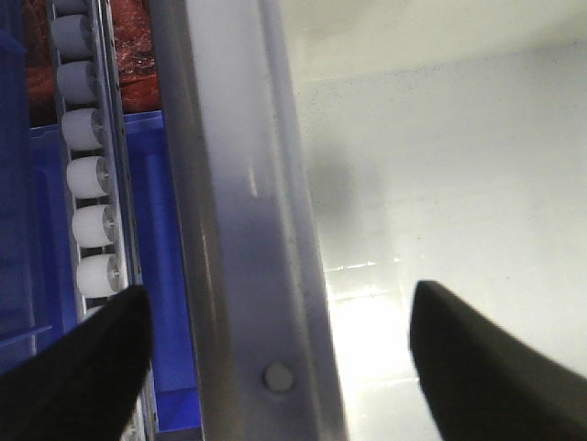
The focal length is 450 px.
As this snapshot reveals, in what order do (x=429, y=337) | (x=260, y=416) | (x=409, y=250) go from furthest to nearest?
1. (x=409, y=250)
2. (x=429, y=337)
3. (x=260, y=416)

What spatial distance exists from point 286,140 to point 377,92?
0.220 metres

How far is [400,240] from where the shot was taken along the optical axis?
29.7 centimetres

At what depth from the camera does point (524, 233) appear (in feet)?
0.979

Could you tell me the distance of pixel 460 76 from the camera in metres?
0.303

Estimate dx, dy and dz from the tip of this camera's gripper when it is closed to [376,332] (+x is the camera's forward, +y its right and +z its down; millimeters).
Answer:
(171, 60, 54)

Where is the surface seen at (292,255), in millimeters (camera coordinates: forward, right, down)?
(95, 2, 12)

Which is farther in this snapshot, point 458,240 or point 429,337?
point 458,240

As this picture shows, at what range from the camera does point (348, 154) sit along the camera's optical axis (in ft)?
0.982

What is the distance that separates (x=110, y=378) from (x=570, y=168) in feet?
1.021

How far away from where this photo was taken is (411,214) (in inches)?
11.76

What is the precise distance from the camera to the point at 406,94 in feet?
0.992

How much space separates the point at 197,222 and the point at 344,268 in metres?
0.209

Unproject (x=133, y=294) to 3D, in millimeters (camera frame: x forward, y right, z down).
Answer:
(106, -35, 22)

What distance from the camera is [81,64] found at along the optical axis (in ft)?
1.144

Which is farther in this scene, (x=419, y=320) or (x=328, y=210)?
(x=328, y=210)

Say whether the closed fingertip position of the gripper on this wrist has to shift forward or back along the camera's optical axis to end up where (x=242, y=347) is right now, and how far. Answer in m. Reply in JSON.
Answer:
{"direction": "back", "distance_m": 0.031}

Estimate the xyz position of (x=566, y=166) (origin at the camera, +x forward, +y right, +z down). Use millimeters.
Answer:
(300, 187, -23)

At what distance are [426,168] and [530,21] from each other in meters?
0.101

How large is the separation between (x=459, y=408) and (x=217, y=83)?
8.4cm

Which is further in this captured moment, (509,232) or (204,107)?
(509,232)

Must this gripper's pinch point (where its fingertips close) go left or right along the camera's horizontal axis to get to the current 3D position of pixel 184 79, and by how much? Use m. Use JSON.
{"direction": "left", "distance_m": 0.022}

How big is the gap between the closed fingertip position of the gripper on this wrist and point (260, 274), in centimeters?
3.1

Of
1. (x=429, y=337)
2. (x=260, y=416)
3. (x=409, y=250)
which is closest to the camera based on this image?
(x=260, y=416)

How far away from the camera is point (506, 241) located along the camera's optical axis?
0.978 feet

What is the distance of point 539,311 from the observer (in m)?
0.295

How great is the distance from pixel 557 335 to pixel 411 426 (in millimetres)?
112
